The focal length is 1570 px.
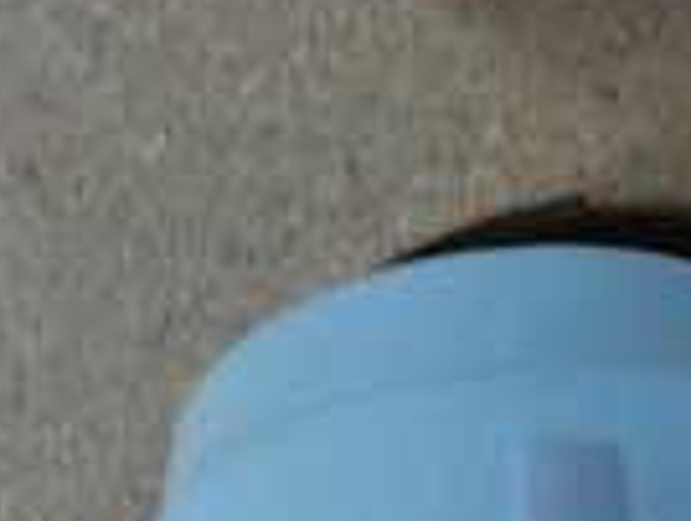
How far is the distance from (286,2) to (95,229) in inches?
2.10

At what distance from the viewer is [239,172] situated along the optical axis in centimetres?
24.6

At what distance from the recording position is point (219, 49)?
0.230 m

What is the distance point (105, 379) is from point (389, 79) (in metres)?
0.080

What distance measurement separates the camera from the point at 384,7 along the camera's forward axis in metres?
0.225

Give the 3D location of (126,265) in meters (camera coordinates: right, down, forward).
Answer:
(-0.035, 0.001, 0.259)

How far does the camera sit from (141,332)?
0.887 ft

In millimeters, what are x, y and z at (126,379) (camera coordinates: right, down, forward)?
(-38, 20, 279)

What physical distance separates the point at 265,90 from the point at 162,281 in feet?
0.142

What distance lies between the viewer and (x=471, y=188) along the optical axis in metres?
0.250

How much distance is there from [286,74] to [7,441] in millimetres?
95

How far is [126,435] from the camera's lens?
0.948ft

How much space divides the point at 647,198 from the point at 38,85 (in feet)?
0.318

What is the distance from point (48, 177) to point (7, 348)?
0.039 metres

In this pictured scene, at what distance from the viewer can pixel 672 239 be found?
0.246m

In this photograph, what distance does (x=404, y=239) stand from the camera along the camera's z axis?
0.846ft

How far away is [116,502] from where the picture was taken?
302 mm

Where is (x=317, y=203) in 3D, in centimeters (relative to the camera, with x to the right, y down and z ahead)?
(-0.5, -0.9, 25.2)
